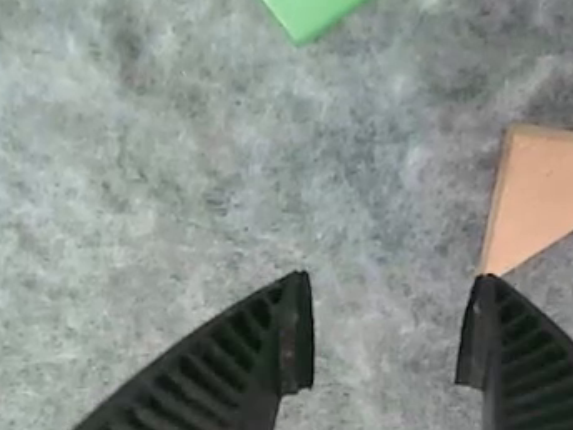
Please give distance of point <470, 87> from point <40, 174>. (in mm) Roughly is fine.
Somewhere around 91 millimetres.

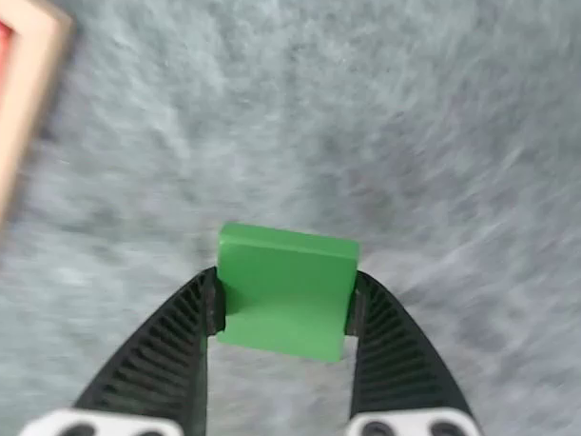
Please give distance of point <7, 282> from point <149, 140>. (in mm) Roughly is fine.
Somewhere around 96 millimetres.

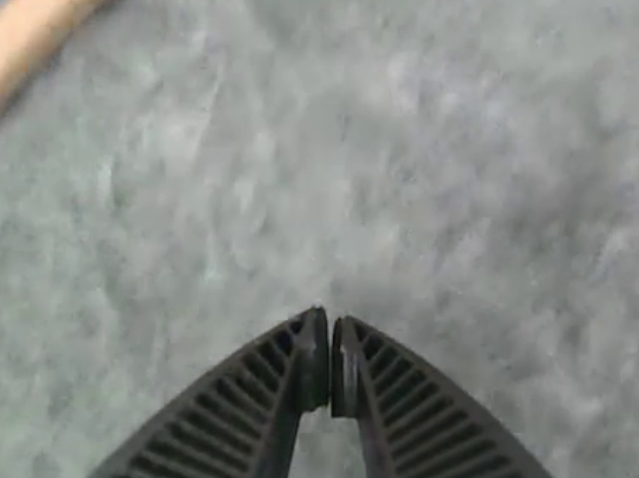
Please give distance of point <131, 117> from point <35, 186>. (in mm) Roughly is fine.
Somewhere around 24 millimetres.

